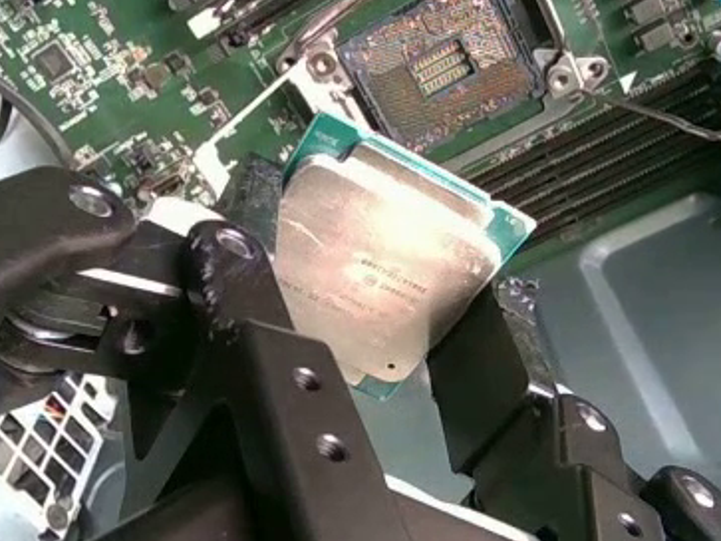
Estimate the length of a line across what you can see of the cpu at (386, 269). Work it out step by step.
True size ≈ 4.0 cm
Edge pixels: (279, 210), (463, 312)
Size in the image = √((463 − 279)² + (312 − 210)²) = 210 px
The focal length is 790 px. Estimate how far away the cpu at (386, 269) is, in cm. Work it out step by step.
Distance = focal length × true size / size in the image = 790 × 4.0 / 210 = 15.0 cm
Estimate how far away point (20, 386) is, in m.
0.109
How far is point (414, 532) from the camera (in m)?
0.085
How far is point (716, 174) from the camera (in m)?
0.298
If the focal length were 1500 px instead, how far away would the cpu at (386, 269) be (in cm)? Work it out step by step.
Distance = focal length × true size / size in the image = 1500 × 4.0 / 210 = 28.6 cm
